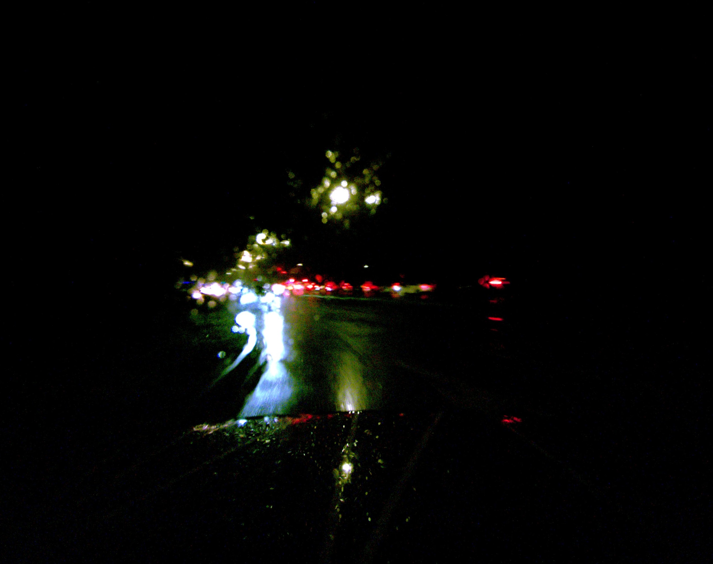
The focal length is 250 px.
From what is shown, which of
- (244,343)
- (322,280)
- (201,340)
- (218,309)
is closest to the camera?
(244,343)

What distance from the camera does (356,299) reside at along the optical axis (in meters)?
20.8

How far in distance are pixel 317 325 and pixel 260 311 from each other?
748 cm

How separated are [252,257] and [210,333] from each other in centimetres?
6182

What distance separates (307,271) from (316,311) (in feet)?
219

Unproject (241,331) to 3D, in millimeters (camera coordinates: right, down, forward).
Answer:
(-3893, 1572, 8386)

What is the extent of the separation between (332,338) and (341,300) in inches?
572

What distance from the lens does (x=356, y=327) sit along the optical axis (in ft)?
28.9

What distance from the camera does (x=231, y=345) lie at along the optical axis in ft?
21.7

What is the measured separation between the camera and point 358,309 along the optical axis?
46.1 ft

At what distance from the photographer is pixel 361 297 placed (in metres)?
21.0

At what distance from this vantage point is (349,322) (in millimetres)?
10416

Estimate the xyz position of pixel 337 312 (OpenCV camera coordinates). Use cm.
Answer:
(-115, 152, 1396)

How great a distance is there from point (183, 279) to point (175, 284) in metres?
0.99

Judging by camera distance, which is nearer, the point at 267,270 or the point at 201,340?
the point at 201,340

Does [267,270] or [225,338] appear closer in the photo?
[225,338]

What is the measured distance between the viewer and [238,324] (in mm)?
9852

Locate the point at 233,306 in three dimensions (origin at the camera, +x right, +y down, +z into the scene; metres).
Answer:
(-10.34, 1.77, 20.74)

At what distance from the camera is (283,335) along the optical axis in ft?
27.3

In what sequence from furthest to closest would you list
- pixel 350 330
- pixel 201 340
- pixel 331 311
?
1. pixel 331 311
2. pixel 350 330
3. pixel 201 340

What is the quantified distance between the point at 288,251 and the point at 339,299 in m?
59.3

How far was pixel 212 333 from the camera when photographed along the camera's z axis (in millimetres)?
8042
